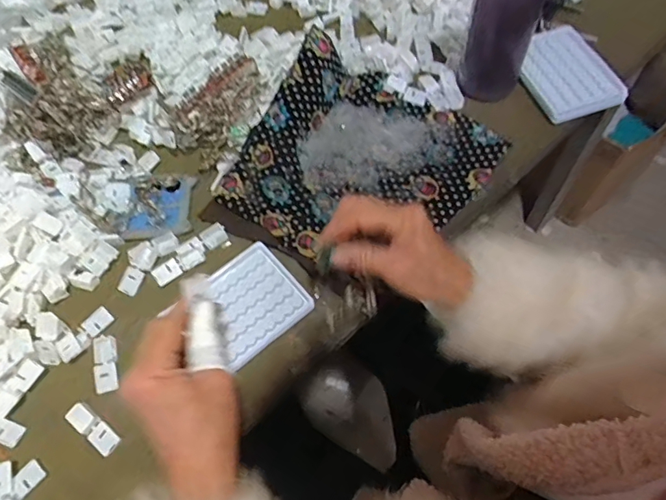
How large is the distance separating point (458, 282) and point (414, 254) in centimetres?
4.2

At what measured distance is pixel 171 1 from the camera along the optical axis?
0.719 metres

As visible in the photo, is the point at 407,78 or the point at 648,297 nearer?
the point at 648,297

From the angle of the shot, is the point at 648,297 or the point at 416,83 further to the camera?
the point at 416,83

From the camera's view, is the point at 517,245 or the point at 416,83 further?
the point at 416,83

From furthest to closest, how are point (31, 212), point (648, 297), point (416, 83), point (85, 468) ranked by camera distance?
point (416, 83) > point (31, 212) > point (85, 468) > point (648, 297)

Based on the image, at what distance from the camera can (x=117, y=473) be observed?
1.444 feet

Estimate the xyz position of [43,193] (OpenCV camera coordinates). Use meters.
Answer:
(-0.325, -0.064, 0.541)

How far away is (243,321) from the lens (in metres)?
0.473

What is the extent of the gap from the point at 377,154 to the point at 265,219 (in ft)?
0.496

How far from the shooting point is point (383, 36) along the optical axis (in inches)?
26.44

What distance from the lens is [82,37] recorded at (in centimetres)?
67.9

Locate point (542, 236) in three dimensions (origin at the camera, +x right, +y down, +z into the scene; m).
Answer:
(0.552, -0.037, 1.269)

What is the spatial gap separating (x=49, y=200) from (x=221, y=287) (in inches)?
8.65

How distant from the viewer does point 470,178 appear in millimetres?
534

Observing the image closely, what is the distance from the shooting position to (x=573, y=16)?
2.120ft

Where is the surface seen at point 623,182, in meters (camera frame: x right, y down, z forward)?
(0.704, -0.164, 1.169)

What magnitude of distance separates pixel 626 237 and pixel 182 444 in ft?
4.300

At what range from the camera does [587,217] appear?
1245 millimetres

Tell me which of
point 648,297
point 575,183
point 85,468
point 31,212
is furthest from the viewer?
point 575,183

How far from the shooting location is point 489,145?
54.9 cm

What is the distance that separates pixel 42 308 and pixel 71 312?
0.026 m

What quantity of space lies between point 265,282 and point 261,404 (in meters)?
0.118
